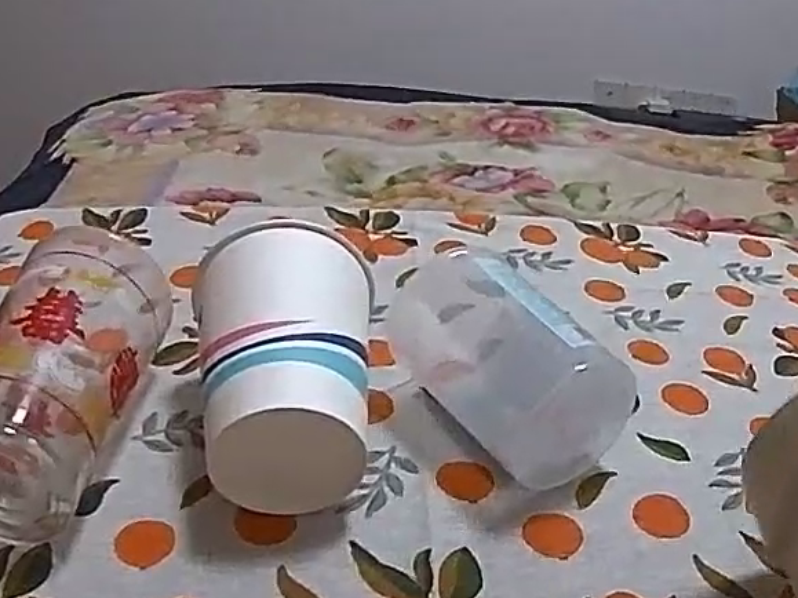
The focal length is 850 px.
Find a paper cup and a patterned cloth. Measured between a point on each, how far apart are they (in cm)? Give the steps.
Paper cup: pixel (285, 298), depth ≈ 27.3 cm
Patterned cloth: pixel (201, 148), depth ≈ 114.6 cm
Gap in the image plane ≈ 50.2 cm
Depth gap = 114.6 - 27.3 = 87.3 cm
Straight-line distance = √(gap in the image plane² + depth gap²) = √(50.2² + 87.3²) = 100.7 cm
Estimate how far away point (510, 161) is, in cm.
125.7
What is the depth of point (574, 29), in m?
2.124
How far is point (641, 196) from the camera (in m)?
1.226
